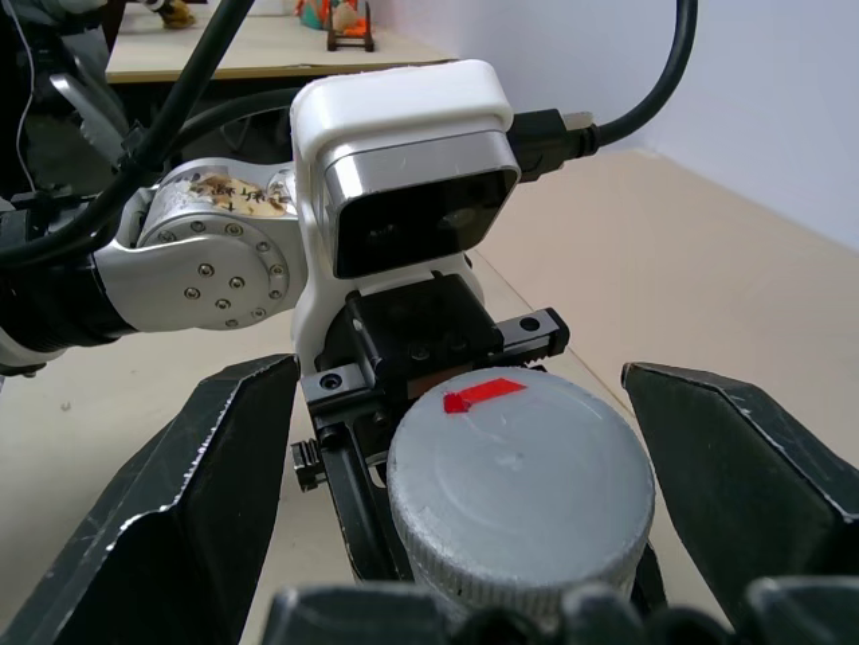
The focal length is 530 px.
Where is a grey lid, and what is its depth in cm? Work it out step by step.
Location: (520, 493)
Edges: (388, 470), (652, 511)
Apparent size = √((652 - 388)² + (511 - 470)²) = 267 px
Physical size ≈ 4.5 cm
Distance from the camera = focal length × physical size / apparent size = 530 × 4.5 / 267 = 8.9 cm
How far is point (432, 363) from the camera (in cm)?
13.1
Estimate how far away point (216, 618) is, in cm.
6.4
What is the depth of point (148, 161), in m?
0.123
